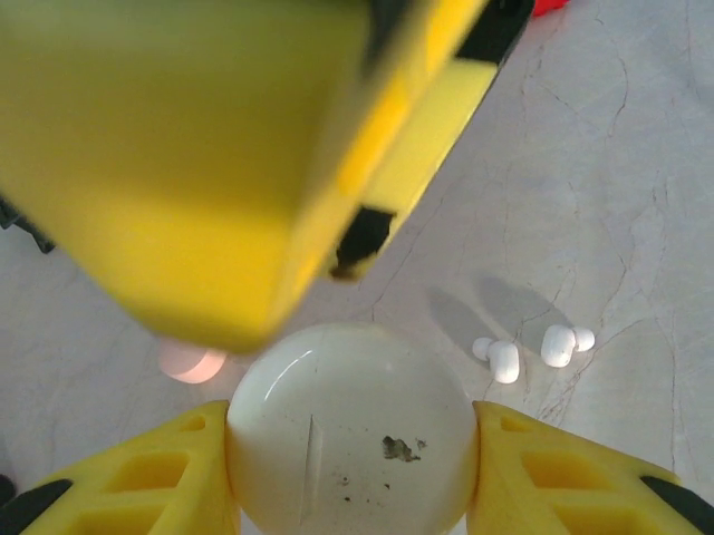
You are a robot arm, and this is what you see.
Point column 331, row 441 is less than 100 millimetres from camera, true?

yes

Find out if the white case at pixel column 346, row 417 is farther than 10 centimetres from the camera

no

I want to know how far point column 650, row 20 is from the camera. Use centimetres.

around 32.3 centimetres

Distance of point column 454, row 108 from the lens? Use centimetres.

around 10.2 centimetres

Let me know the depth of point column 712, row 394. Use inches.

around 7.7 inches

